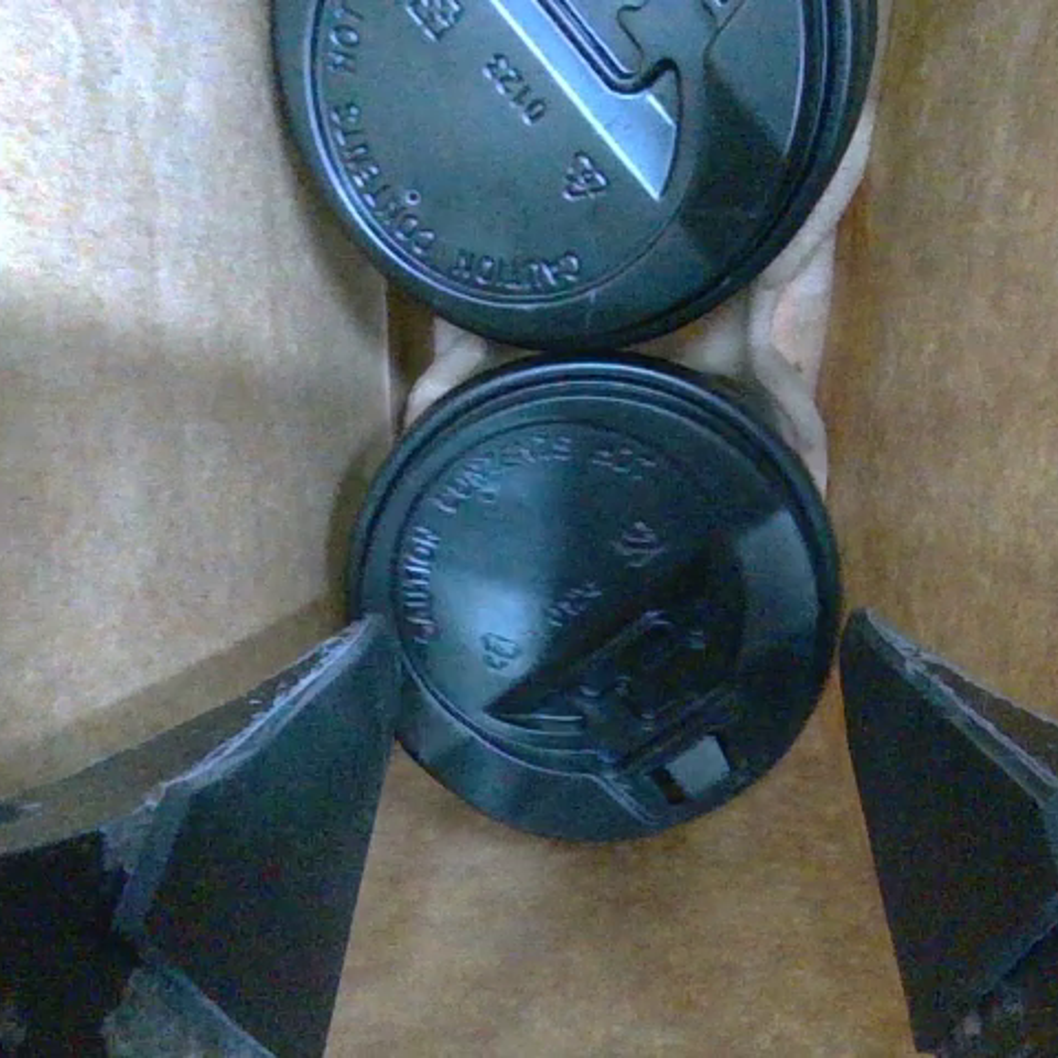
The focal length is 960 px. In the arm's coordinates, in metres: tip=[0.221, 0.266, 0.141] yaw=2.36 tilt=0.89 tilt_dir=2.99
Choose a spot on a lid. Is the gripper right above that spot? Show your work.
Lid: pixel (596, 567)
Where the gripper would land: (617, 639)
Offset right in the image ≈ 0.000 m
Offset up in the image ≈ 0.011 m
Image right, in the arm's axes = (cos(yaw), sin(yaw)) = (cos(2.36), sin(2.36)) = (-0.710, 0.704)
Image up, in the arm's axes = (-sin(yaw), cos(yaw)) = (-0.704, -0.710)
Move = offset right × image right + offset up × image up = 0.000 × (-0.710, 0.704) + 0.011 × (-0.704, -0.710) = (-0.008, -0.008) m
Goal = tip + move = (0.221, 0.266) + (-0.008, -0.008) = (0.213, 0.258) m
Distance to move = √((-0.008)² + (-0.008)²) = 0.011 m
Lined up (within 0.02 m)? 0.011 < 0.02, so yes
